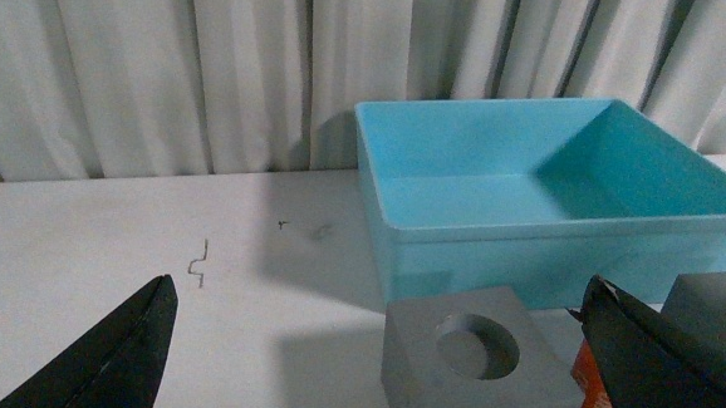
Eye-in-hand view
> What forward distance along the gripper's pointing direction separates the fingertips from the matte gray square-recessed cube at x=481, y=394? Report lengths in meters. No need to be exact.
Moving straight along its axis, the tool tip reaches the level of the matte gray square-recessed cube at x=481, y=394 after 0.10 m.
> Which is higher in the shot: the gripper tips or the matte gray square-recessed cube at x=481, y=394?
The gripper tips are higher in the shot.
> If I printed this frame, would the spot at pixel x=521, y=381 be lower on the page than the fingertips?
Yes.
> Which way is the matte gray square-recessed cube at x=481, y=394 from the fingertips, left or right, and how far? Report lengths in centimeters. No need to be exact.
The arm's lateral step to align the jaws with the matte gray square-recessed cube at x=481, y=394 is 8 cm right.
